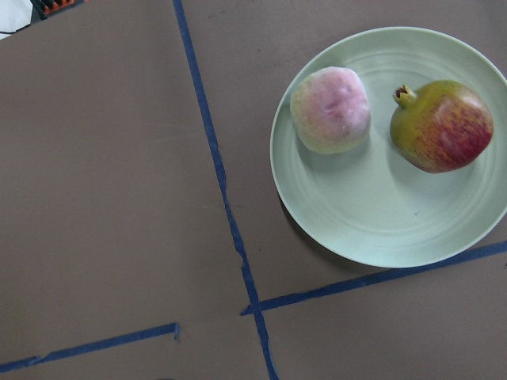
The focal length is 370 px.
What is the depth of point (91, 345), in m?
0.423
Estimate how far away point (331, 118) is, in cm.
31.2
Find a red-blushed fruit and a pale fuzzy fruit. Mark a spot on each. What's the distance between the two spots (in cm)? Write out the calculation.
Red-blushed fruit: pixel (440, 122), depth ≈ 28.7 cm
Pale fuzzy fruit: pixel (329, 106), depth ≈ 31.1 cm
Difference across the image ≈ 8.4 cm
Depth difference = 31.1 − 28.7 = 2.4 cm
Total distance = √(difference across the image² + depth difference²) = √(8.4² + 2.4²) = 8.7 cm
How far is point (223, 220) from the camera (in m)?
0.400
